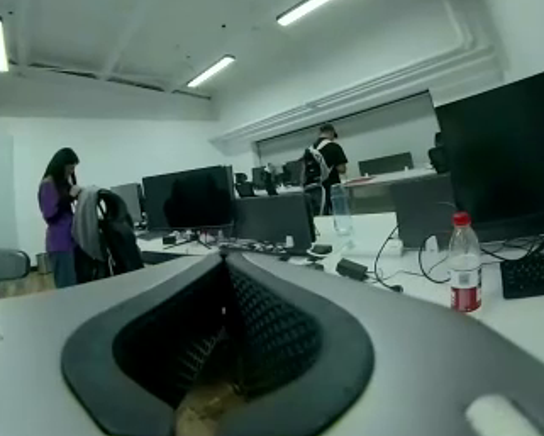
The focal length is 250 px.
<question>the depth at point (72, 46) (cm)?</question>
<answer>I'd estimate 254.1 centimeters.</answer>
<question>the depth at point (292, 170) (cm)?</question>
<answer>I'd estimate 495.5 centimeters.</answer>
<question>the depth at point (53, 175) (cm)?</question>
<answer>I'd estimate 148.9 centimeters.</answer>
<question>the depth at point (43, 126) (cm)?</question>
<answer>I'd estimate 288.1 centimeters.</answer>
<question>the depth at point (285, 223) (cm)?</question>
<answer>I'd estimate 126.8 centimeters.</answer>
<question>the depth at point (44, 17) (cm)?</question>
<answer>I'd estimate 176.3 centimeters.</answer>
